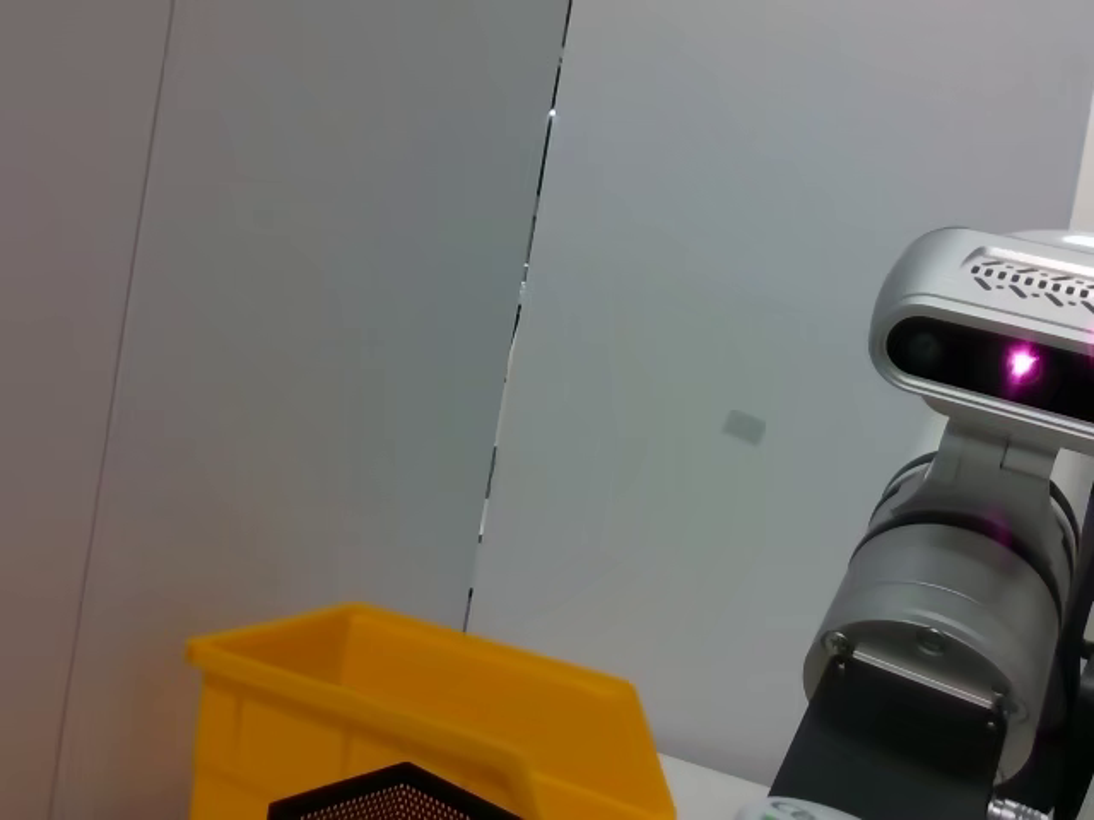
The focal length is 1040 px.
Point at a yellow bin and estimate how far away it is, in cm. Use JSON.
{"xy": [329, 696], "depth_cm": 46.5}
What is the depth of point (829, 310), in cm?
79.0
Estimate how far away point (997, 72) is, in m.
0.757
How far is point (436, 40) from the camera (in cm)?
68.9
